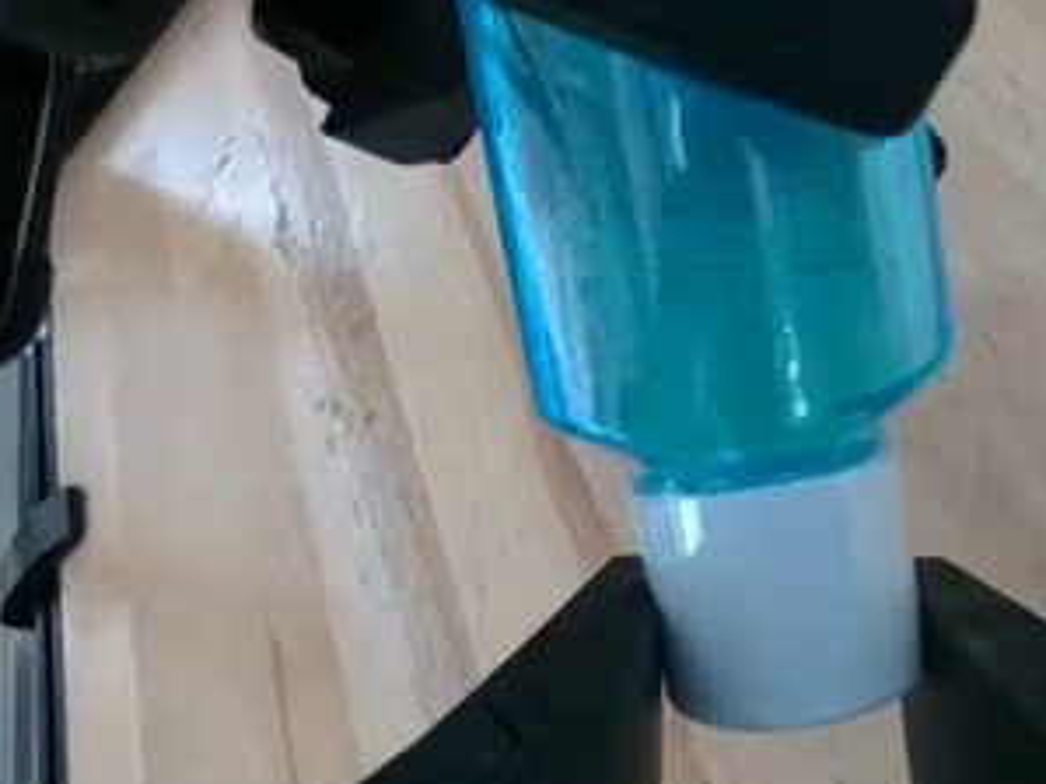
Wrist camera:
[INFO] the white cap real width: 0.020 m
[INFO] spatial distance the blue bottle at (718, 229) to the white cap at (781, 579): 0.027 m
